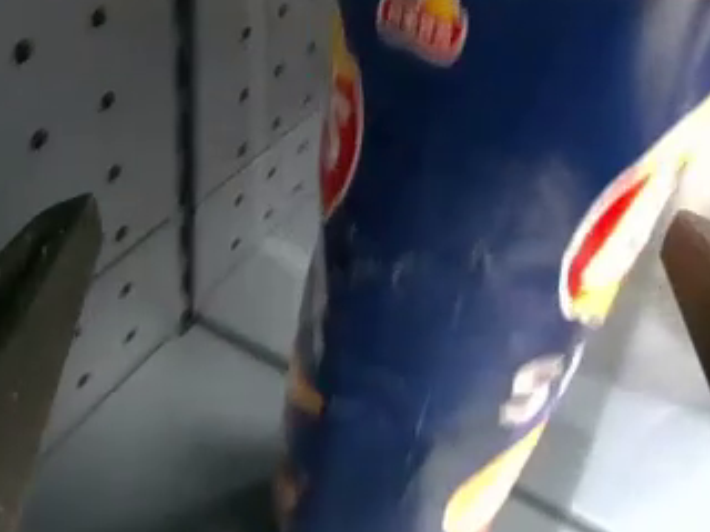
The surface at x=160, y=431 is at a depth of two hundred forty-nine millimetres.
The camera is separated from the surface at x=367, y=413 by one hundred forty-five millimetres.
Looking at the surface at x=438, y=151 and the surface at x=613, y=497, the camera sits closer to the surface at x=438, y=151.
The distance between the lens and the surface at x=333, y=256 is one hundred thirty-four millimetres.
In this image, the depth of the surface at x=444, y=18 is roughly ninety-six millimetres.
The distance of the surface at x=160, y=431 from the surface at x=438, y=151 is about one hundred seventy-eight millimetres.
From the viewpoint of this photo, the surface at x=196, y=473 is two hundred forty millimetres away.
